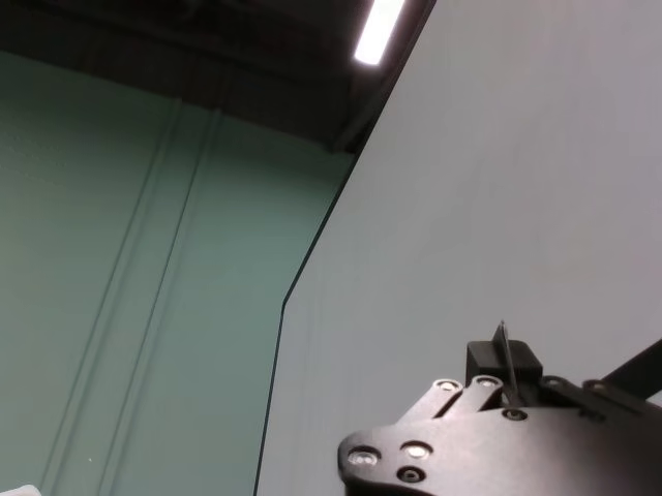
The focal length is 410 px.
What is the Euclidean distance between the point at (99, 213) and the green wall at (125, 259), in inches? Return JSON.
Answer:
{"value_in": 7.0}
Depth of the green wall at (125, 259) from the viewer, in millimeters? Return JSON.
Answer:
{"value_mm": 1248}
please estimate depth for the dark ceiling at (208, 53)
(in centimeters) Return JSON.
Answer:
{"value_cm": 164.3}
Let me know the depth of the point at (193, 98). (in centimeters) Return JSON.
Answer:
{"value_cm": 157.1}
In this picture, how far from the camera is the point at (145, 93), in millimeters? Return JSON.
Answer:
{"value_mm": 1493}
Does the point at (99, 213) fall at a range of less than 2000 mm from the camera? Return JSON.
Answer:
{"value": true}
